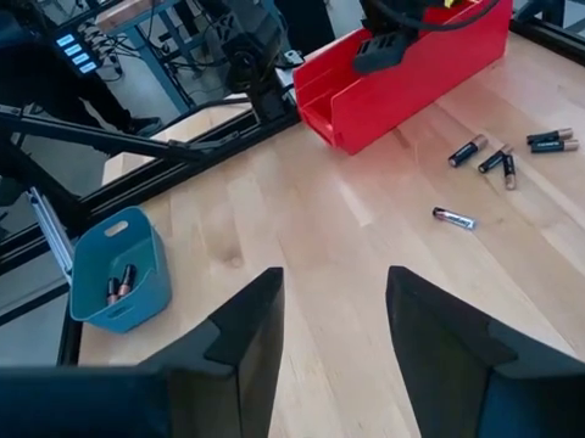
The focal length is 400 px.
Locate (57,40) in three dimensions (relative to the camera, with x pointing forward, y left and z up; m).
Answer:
(1.738, 1.026, 0.782)

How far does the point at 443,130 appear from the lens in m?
0.493

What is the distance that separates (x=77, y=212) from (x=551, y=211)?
646 mm

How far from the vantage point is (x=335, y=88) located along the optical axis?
1.827 feet

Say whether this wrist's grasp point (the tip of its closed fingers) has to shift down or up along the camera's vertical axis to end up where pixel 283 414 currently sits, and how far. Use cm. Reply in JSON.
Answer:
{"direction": "down", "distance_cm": 15.4}

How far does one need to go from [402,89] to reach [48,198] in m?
0.534

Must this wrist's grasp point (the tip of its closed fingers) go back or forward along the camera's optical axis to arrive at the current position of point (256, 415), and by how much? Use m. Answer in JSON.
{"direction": "back", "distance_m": 0.039}

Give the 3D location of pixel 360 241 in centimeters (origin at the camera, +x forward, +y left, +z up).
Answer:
(43.3, -7.4, -2.5)

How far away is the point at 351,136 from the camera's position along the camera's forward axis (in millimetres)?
500

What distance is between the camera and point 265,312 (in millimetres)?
77

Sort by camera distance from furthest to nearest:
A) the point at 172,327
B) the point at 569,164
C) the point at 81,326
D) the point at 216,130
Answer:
1. the point at 216,130
2. the point at 81,326
3. the point at 172,327
4. the point at 569,164

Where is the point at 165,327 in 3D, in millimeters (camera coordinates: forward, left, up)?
(463, 147, -127)

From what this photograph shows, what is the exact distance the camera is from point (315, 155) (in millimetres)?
559

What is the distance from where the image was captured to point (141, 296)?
44.9cm

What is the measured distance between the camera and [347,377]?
346mm

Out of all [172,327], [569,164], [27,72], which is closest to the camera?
[569,164]

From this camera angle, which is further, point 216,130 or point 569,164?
point 216,130

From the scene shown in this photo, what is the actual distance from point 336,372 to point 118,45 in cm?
196.8

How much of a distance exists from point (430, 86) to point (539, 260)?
0.892 ft

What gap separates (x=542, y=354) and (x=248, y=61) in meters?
0.536

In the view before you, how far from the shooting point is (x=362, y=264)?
0.414 metres

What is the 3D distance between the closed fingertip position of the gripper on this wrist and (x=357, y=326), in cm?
28.1

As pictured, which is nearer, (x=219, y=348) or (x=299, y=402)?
(x=219, y=348)

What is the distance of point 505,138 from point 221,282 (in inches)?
14.61

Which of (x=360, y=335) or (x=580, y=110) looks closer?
(x=360, y=335)

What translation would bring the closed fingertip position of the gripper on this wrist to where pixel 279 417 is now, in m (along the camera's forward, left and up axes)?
(0.237, 0.024, -0.156)

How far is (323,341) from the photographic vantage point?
376 mm
